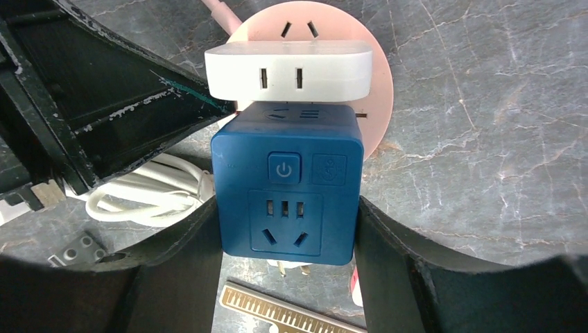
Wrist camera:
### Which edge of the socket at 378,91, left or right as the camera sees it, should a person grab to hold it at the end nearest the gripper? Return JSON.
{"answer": "left"}

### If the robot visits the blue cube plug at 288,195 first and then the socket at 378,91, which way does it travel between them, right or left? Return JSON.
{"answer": "right"}

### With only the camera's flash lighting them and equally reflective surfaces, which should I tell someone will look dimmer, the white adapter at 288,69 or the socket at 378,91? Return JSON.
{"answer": "the socket"}

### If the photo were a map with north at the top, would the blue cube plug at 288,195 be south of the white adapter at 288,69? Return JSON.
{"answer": "yes"}

